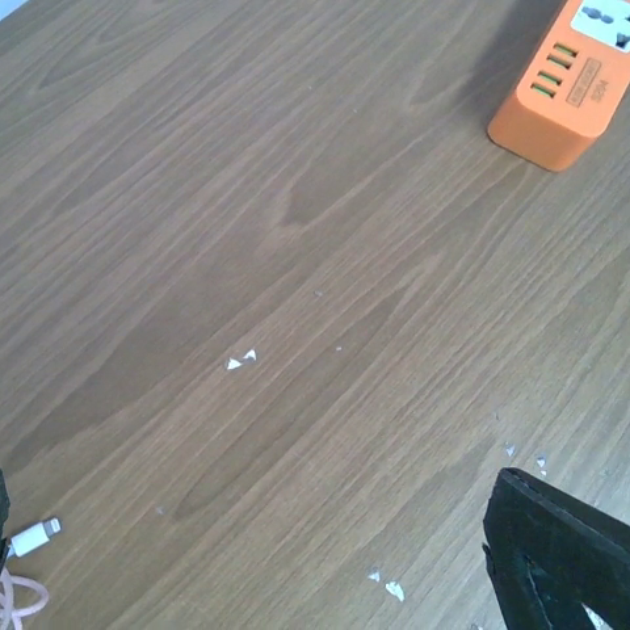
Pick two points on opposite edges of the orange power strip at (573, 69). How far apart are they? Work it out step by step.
Actual size ≈ 5.0 cm
Opposite edges: (538, 47), (621, 99)
Size in the image = sqrt((621 - 538)^2 + (99 - 47)^2) = 98 px
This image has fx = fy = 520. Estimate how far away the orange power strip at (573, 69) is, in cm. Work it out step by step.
Depth = focal length * actual size / size in the image = 520 * 5.0 / 98 = 26.5 cm
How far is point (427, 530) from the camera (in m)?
0.231
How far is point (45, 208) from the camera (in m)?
0.281
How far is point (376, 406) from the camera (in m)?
0.248
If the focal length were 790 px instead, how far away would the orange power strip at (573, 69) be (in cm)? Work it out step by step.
Depth = focal length * actual size / size in the image = 790 * 5.0 / 98 = 40.3 cm
